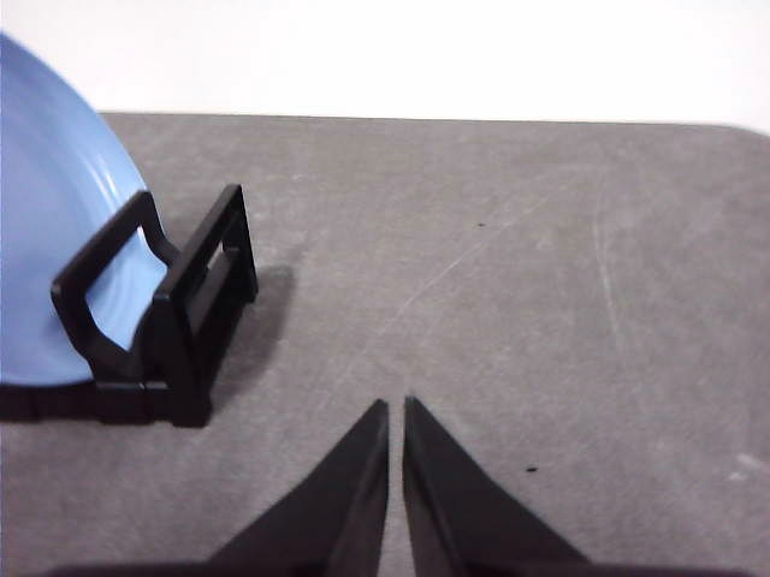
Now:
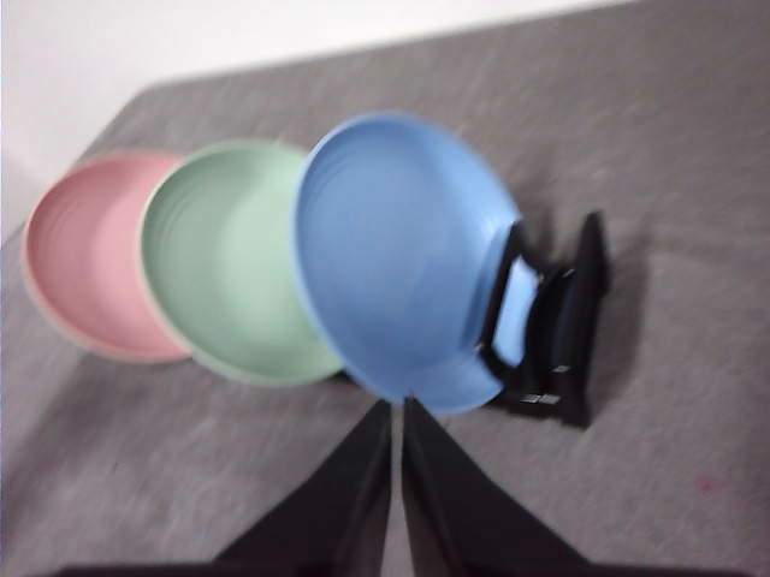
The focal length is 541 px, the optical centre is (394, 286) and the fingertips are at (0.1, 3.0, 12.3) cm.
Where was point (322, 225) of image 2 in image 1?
out of view
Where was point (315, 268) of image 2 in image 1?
out of view
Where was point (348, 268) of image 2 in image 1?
out of view
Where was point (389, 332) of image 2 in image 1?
out of view
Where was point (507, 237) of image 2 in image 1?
[129, 201]
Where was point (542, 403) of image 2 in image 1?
[144, 390]
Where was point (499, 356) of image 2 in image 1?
[90, 322]
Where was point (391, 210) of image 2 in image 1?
out of view
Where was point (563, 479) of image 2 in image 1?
[162, 485]
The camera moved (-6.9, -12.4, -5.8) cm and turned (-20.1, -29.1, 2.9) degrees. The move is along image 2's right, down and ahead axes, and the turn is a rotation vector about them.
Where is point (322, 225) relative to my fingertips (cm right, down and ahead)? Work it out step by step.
Match in image 1: out of view, so can't triangulate
Estimated depth ≈ 33.8 cm
Right of the camera = (x - centre x) · depth / focal length = (322 - 394) · 33.8 / 541 = -4.5 cm
Down from the camera = (y - centre y) · depth / focal length = (225 - 286) · 33.8 / 541 = -3.8 cm
Offset = (right, down, depth) - fingertips = (-4.5, -3.8, 33.8) - (0.1, 3.0, 12.3) = (-4.6, -6.8, 21.5) cm
Would closing now pinch that exact spot? no
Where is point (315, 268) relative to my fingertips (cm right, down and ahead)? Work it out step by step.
Match in image 1: out of view, so can't triangulate
Estimated depth ≈ 32.5 cm
Right of the camera = (x - centre x) · depth / focal length = (315 - 394) · 32.5 / 541 = -4.7 cm
Down from the camera = (y - centre y) · depth / focal length = (268 - 286) · 32.5 / 541 = -1.1 cm
Offset = (right, down, depth) - fingertips = (-4.7, -1.1, 32.5) - (0.1, 3.0, 12.3) = (-4.8, -4.1, 20.2) cm
Would closing now pinch that exact spot? no
